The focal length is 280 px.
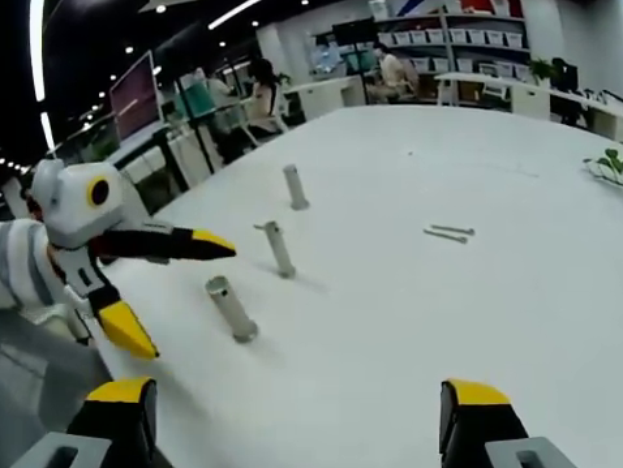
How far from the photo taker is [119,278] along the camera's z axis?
1.250 feet

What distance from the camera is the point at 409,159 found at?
490 millimetres

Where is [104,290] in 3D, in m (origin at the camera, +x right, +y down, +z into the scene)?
(-0.142, 0.035, 0.149)

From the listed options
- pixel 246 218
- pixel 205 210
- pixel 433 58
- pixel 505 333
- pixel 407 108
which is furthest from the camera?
pixel 433 58

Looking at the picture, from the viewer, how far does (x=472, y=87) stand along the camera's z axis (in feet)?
11.342

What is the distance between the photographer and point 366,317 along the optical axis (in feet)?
0.737

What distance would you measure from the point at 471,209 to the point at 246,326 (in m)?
0.305

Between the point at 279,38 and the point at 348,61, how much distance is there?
2.476 meters

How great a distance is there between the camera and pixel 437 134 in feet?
1.952

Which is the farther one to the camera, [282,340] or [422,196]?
[422,196]

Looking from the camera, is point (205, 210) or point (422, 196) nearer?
point (422, 196)

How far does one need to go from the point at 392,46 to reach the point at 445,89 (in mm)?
2156

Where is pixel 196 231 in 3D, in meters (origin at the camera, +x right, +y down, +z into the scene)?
(-0.116, -0.004, 0.263)

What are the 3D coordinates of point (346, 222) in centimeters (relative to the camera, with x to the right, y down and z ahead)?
(4.5, -1.5, 35.5)

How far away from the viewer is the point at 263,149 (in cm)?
79.3

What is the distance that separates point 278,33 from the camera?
472.8 centimetres

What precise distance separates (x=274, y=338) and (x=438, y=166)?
0.399m

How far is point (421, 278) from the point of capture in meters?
0.247

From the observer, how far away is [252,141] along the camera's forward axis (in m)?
2.282

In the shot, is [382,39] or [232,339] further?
[382,39]

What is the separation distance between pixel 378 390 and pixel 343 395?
0.083ft

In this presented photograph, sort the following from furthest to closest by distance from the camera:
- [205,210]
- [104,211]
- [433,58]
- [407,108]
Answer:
1. [433,58]
2. [407,108]
3. [205,210]
4. [104,211]

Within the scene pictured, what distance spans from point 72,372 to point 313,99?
3559 millimetres
